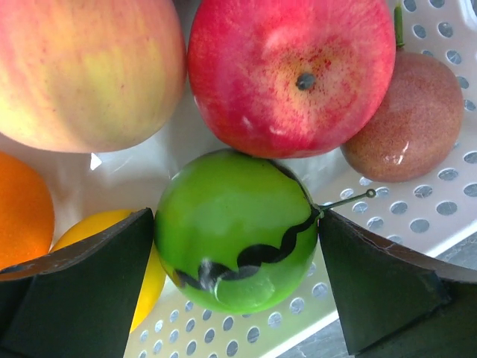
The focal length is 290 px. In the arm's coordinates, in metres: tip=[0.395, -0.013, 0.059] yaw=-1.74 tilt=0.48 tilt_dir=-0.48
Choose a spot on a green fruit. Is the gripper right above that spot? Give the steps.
Green fruit: pixel (237, 216)
Spot straight below the gripper: (234, 212)
Error right in the picture ≈ -0.004 m
Error up in the picture ≈ 0.017 m
Picture right, in the arm's axes = (cos(yaw), sin(yaw)) = (cos(-1.74), sin(-1.74)) = (-0.168, -0.986)
Picture up, in the arm's axes = (-sin(yaw), cos(yaw)) = (0.986, -0.168)
Move = error right · picture right + error up · picture up = -0.004 · (-0.168, -0.986) + 0.017 · (0.986, -0.168) = (0.017, 0.001) m
Goal = tip + move = (0.395, -0.013) + (0.017, 0.001) = (0.412, -0.012) m
Distance to move = √(0.017² + 0.001²) = 0.017 m
Lined up (within 0.02 m)? 0.017 < 0.02, so yes
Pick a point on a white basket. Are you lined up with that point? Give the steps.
White basket: pixel (93, 183)
Spot straight below the gripper: (234, 212)
Error right in the picture ≈ -0.081 m
Error up in the picture ≈ 0.001 m
Picture right, in the arm's axes = (cos(yaw), sin(yaw)) = (cos(-1.74), sin(-1.74)) = (-0.168, -0.986)
Picture up, in the arm's axes = (-sin(yaw), cos(yaw)) = (0.986, -0.168)
Move = error right · picture right + error up · picture up = -0.081 · (-0.168, -0.986) + 0.001 · (0.986, -0.168) = (0.015, 0.080) m
Goal = tip + move = (0.395, -0.013) + (0.015, 0.080) = (0.410, 0.067) m
Distance to move = √(0.015² + 0.080²) = 0.081 m
Lined up (within 0.02 m)? 0.081 ≥ 0.02, so no
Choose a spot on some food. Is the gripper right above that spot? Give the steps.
Food: pixel (93, 70)
Spot straight below the gripper: (234, 212)
Error right in the picture ≈ -0.047 m
Error up in the picture ≈ 0.072 m
Picture right, in the arm's axes = (cos(yaw), sin(yaw)) = (cos(-1.74), sin(-1.74)) = (-0.168, -0.986)
Picture up, in the arm's axes = (-sin(yaw), cos(yaw)) = (0.986, -0.168)
Move = error right · picture right + error up · picture up = -0.047 · (-0.168, -0.986) + 0.072 · (0.986, -0.168) = (0.079, 0.034) m
Goal = tip + move = (0.395, -0.013) + (0.079, 0.034) = (0.474, 0.021) m
Distance to move = √(0.079² + 0.034²) = 0.086 m
Lined up (within 0.02 m)? 0.086 ≥ 0.02, so no
